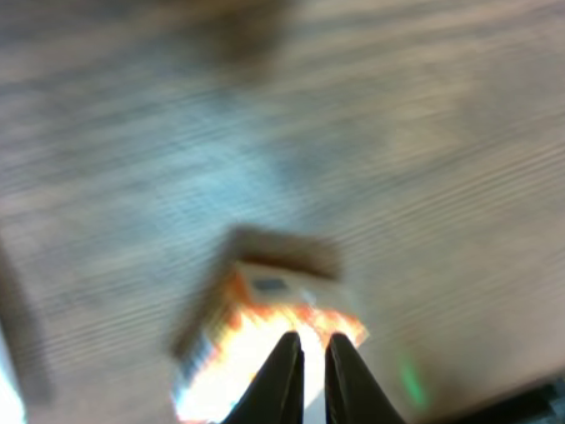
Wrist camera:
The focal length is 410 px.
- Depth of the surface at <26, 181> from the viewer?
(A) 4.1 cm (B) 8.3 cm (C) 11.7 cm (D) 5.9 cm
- (C)
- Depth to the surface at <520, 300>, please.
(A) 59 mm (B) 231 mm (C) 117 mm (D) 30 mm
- (B)
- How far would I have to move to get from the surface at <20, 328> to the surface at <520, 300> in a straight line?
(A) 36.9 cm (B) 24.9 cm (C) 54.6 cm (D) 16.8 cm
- (B)
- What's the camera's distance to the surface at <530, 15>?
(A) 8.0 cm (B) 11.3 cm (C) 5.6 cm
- (B)
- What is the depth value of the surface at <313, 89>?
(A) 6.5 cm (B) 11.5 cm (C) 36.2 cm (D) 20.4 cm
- (B)
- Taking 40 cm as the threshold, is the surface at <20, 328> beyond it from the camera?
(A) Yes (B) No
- (B)
